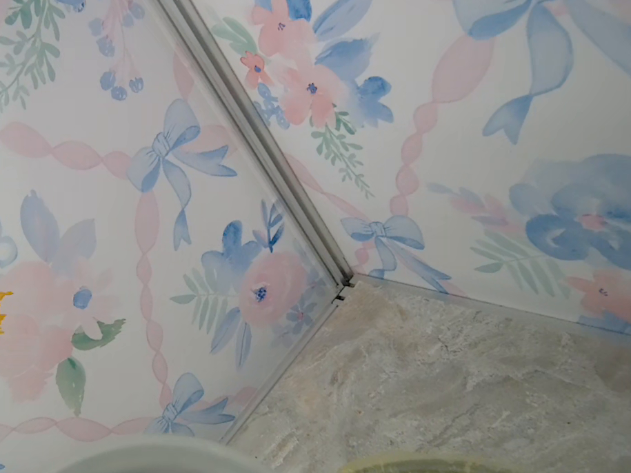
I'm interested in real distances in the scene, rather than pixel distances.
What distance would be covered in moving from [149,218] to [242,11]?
0.279 metres

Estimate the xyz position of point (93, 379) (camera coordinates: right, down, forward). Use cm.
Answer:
(-32.2, 19.7, 61.6)

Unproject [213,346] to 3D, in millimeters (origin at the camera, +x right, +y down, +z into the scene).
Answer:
(-170, 174, 770)

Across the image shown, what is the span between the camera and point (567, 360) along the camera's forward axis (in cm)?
63.6

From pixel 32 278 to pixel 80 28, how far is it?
1.017ft

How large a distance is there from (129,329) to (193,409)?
193mm

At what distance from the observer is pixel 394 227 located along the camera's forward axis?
2.496ft

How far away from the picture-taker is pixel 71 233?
57.5cm

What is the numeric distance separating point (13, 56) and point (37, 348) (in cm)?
35.5

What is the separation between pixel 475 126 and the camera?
1.874ft

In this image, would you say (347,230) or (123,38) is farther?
(347,230)

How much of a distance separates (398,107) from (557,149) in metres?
0.153

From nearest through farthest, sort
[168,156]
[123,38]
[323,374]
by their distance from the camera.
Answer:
[123,38] → [168,156] → [323,374]

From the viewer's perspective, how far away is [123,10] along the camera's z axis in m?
0.607

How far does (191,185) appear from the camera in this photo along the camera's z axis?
2.322 feet

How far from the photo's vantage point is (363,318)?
32.07 inches

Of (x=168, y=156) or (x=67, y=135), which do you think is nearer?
(x=67, y=135)

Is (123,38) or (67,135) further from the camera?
(123,38)

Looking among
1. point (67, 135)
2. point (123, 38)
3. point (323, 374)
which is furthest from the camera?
point (323, 374)

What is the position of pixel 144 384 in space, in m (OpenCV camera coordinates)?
(-0.264, 0.218, 0.681)

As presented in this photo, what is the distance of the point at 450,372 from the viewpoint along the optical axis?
0.680m

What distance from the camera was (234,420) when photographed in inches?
32.35
